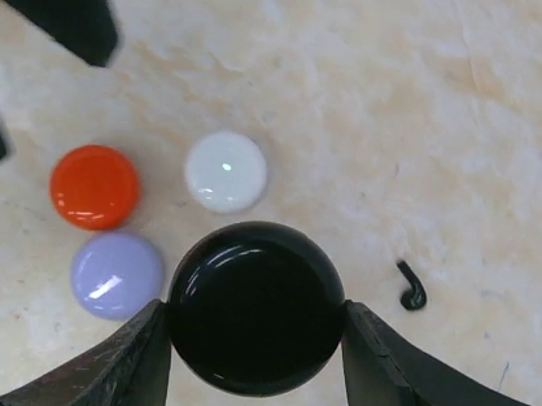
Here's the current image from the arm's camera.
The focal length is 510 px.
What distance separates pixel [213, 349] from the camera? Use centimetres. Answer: 13 centimetres or so.
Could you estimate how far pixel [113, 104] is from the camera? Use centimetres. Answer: Its depth is about 32 centimetres.
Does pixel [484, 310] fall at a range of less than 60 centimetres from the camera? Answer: Yes.
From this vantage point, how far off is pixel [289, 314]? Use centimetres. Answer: It's roughly 13 centimetres from the lens.
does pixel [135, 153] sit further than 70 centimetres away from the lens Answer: No.
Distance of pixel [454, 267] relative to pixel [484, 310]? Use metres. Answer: Around 0.03 metres.
